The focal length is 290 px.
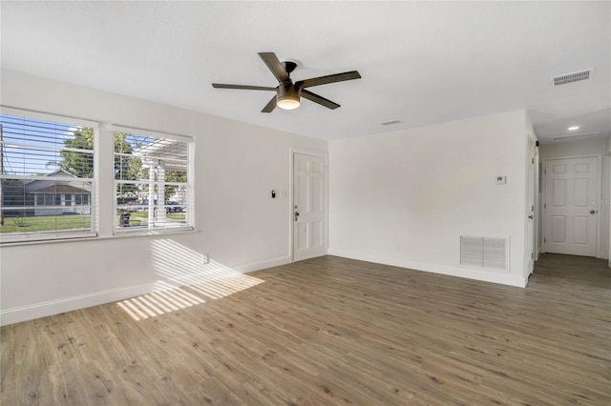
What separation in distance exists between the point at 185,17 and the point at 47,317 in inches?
134

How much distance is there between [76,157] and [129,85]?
106 centimetres

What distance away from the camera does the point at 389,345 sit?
2.55m

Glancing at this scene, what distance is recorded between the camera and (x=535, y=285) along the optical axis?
427 centimetres

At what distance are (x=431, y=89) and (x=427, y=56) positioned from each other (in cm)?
87

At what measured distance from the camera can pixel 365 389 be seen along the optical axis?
1.97m

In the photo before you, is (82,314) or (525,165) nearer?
(82,314)

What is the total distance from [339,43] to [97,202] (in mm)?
3294

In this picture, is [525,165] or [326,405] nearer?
[326,405]

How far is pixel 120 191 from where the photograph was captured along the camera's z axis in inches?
145

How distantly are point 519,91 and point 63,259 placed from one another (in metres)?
5.71

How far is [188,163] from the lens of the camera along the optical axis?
169 inches

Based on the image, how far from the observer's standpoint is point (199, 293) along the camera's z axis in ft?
13.0

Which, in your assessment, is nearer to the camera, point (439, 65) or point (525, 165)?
point (439, 65)

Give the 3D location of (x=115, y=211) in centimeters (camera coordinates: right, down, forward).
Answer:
(-240, 10, 362)

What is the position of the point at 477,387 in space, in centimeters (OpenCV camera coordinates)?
(119, 128, 198)

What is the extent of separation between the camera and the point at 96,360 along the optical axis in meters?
2.31

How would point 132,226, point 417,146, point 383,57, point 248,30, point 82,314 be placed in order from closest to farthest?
1. point 248,30
2. point 383,57
3. point 82,314
4. point 132,226
5. point 417,146

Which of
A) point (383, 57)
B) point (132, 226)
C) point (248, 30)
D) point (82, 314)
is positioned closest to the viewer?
point (248, 30)

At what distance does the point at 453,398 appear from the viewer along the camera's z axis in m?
1.86

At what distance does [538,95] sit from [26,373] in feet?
19.2

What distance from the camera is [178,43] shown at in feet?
7.97

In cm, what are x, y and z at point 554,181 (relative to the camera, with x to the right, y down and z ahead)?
(580, -50, 667)
